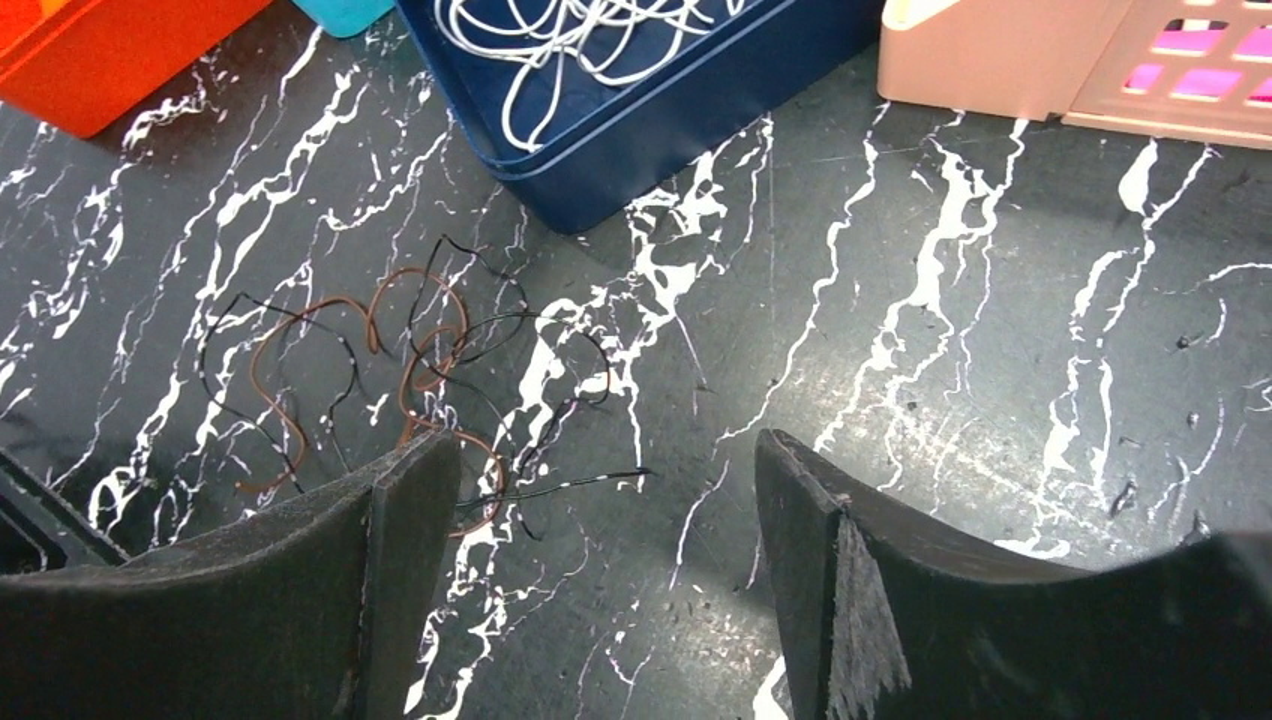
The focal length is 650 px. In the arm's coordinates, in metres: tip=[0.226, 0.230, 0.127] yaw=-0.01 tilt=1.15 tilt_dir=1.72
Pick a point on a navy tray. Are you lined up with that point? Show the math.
Navy tray: at (629, 134)
Going straight down, the gripper lands at: (707, 479)
Error right in the image ≈ -0.016 m
Error up in the image ≈ 0.127 m
Image right, in the arm's axes = (cos(yaw), sin(yaw)) = (cos(-0.01), sin(-0.01)) = (1.000, -0.010)
Image up, in the arm's axes = (-sin(yaw), cos(yaw)) = (0.010, 1.000)
Move = error right × image right + error up × image up = -0.016 × (1.000, -0.010) + 0.127 × (0.010, 1.000) = (-0.015, 0.127) m
Target = tip + move = (0.226, 0.230) + (-0.015, 0.127) = (0.211, 0.357) m
Distance to move = √((-0.015)² + 0.127²) = 0.128 m
Lined up (within 0.02 m)? 0.128 ≥ 0.02, so no
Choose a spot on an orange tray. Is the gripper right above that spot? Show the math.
Orange tray: at (90, 51)
Going straight down, the gripper lands at: (707, 479)
Error right in the image ≈ -0.337 m
Error up in the image ≈ 0.246 m
Image right, in the arm's axes = (cos(yaw), sin(yaw)) = (cos(-0.01), sin(-0.01)) = (1.000, -0.010)
Image up, in the arm's axes = (-sin(yaw), cos(yaw)) = (0.010, 1.000)
Move = error right × image right + error up × image up = -0.337 × (1.000, -0.010) + 0.246 × (0.010, 1.000) = (-0.335, 0.249) m
Target = tip + move = (0.226, 0.230) + (-0.335, 0.249) = (-0.109, 0.479) m
Distance to move = √((-0.335)² + 0.249²) = 0.417 m
Lined up (within 0.02 m)? 0.417 ≥ 0.02, so no
